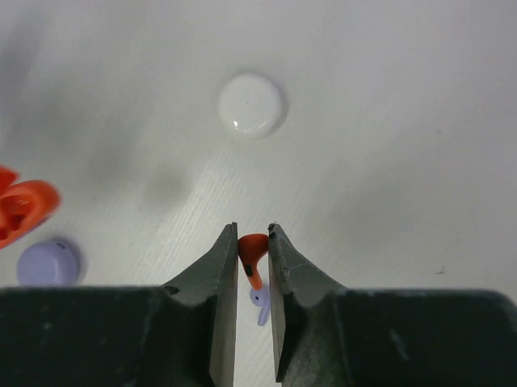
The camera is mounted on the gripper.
The purple earbud located at (261, 298) and the white disc located at (250, 101) are 151 mm apart.
From the image, the width of the white disc located at (250, 101) is estimated at 48 mm.
The white disc located at (250, 101) lies at roughly 233 mm from the camera.
